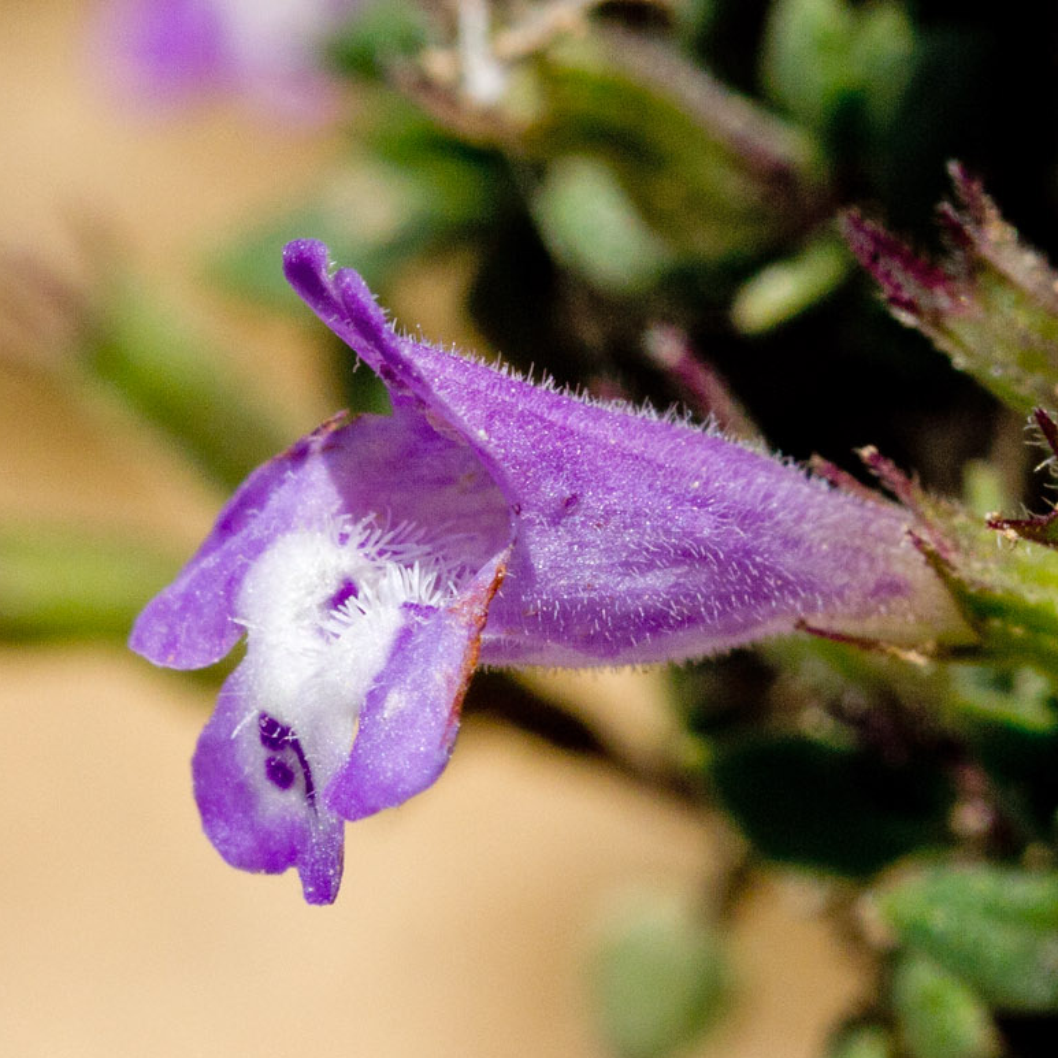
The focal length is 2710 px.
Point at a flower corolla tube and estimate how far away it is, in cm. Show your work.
Location: (486, 572)
Edge pixels: (147, 654), (893, 507)
Size in the image = sqrt((893 - 147)^2 + (654 - 507)^2) = 760 px
Physical size ≈ 1.2 cm
Depth = focal length * physical size / size in the image = 2710 * 1.2 / 760 = 4.3 cm
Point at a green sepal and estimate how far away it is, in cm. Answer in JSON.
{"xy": [1034, 333], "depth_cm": 4.8}
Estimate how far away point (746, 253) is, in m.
0.062
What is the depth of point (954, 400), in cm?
6.1
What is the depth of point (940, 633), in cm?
4.7
